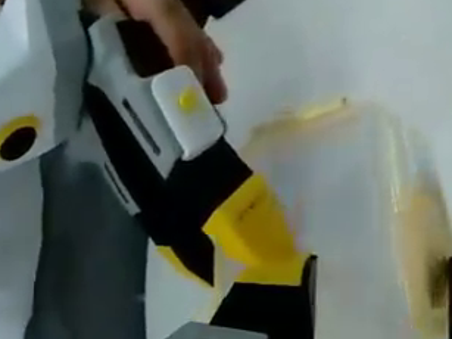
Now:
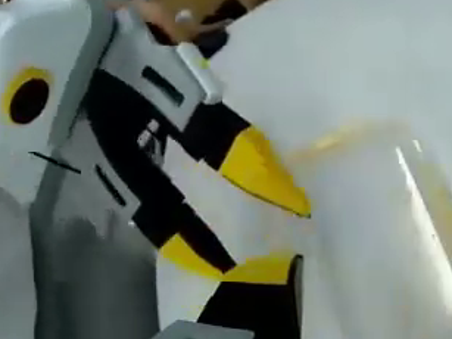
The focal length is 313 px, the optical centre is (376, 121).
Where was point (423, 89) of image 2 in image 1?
[436, 67]
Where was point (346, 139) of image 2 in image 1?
[343, 113]
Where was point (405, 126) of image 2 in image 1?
[407, 108]
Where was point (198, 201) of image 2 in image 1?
hidden
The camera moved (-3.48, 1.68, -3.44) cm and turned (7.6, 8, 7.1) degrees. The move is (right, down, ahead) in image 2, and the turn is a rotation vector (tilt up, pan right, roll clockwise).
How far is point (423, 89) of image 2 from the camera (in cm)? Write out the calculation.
In image 1: (436, 67)
Lens distortion: small
Without the rotation = (436, 67) rotated by (-7.6, -8, -7.1) degrees = (387, 105)
Parallax in x = 387 - 423 = -36 px
Pixels from centre = 387 - 376 = 11 px
Depth = (focal length × move right - pixels from centre × move ahead) / parallax = (313 × (-3.48) - 11 × (-3.44)) / (-36) = (-1089.24 - (-37.84)) / (-36) = -1051.4 / (-36) = 29.2 cm
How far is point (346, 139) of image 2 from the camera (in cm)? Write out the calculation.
In image 1: (343, 113)
Lens distortion: small
Without the rotation = (343, 113) rotated by (-7.6, -8, -7.1) degrees = (299, 162)
Parallax in x = 299 - 346 = -47 px
Pixels from centre = 299 - 376 = -77 px
Depth = (focal length × move right - pixels from centre × move ahead) / parallax = (313 × (-3.48) - (-77) × (-3.44)) / (-47) = (-1089.24 - 264.88) / (-47) = -1354.12 / (-47) = 28.8 cm
